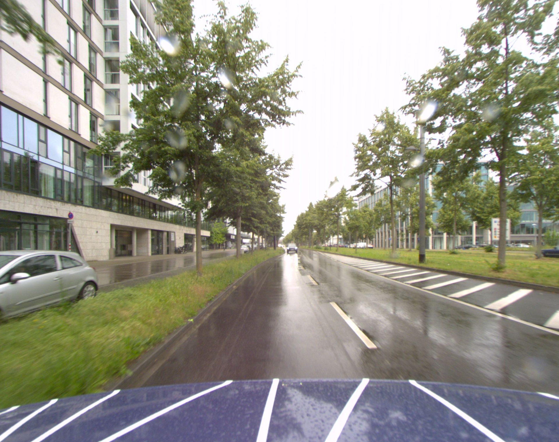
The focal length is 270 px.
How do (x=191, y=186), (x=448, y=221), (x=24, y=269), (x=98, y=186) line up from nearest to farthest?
1. (x=24, y=269)
2. (x=191, y=186)
3. (x=98, y=186)
4. (x=448, y=221)

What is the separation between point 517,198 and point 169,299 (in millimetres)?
26399

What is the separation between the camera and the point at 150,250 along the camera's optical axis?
33.5 metres

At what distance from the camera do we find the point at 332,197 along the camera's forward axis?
1578 inches

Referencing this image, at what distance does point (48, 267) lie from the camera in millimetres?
5789

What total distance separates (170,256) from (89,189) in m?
11.5

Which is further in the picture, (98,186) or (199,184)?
(98,186)

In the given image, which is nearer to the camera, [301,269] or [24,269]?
[24,269]

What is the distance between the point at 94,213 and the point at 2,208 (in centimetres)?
767

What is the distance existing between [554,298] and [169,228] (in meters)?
39.5

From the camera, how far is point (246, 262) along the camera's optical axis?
17988mm

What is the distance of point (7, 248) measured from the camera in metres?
18.6

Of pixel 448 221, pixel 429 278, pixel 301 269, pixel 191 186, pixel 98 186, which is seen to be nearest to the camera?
pixel 191 186

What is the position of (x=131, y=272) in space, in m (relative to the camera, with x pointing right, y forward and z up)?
(-8.87, 15.62, -3.13)

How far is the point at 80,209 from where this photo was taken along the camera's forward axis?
2166cm

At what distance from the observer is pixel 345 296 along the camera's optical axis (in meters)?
8.17

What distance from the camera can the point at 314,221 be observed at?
1977 inches

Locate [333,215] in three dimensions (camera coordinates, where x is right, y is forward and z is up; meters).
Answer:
(7.62, 38.19, 0.76)

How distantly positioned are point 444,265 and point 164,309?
674 inches

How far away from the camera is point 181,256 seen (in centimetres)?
3281

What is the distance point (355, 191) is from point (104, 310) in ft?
66.2

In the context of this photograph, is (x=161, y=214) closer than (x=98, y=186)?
No

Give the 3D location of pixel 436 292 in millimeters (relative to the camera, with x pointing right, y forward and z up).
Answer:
(5090, 8501, -2328)
